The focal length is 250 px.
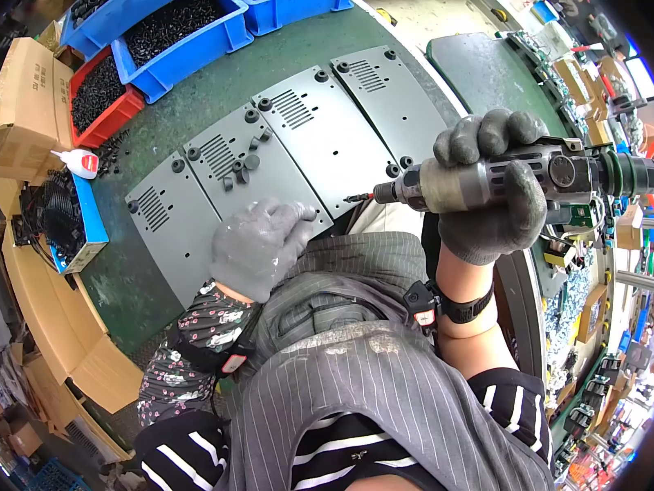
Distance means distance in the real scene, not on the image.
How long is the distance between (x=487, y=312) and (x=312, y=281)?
270 millimetres

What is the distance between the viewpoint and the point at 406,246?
482mm

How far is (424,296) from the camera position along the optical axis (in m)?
0.257

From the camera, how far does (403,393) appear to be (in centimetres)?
19.9

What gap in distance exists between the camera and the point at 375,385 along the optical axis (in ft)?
0.674

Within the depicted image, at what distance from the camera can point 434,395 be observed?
18.8 cm

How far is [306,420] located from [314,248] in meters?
0.368

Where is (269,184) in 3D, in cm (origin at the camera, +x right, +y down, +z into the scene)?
(-7.0, -7.6, 29.8)

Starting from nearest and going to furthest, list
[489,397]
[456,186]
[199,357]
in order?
1. [456,186]
2. [489,397]
3. [199,357]

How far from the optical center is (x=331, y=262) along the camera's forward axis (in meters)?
0.491

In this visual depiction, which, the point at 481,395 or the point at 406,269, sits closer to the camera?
the point at 481,395

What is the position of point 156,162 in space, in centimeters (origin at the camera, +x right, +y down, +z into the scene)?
(-24.5, -12.4, 29.0)

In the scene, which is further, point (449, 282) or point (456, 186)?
point (449, 282)

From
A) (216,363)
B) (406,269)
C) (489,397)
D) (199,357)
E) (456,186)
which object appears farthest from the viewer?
(406,269)

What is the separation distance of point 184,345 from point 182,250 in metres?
0.126

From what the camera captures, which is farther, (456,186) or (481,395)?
(481,395)

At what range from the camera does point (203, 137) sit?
0.943 feet

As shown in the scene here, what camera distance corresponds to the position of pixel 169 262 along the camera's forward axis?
289 mm

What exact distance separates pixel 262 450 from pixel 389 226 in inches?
17.29

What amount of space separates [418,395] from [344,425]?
74mm

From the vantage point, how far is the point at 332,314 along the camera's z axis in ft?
1.127

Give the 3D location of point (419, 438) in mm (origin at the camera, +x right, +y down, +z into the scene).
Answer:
(79, 155, 150)

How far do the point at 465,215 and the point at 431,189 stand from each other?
0.034 metres
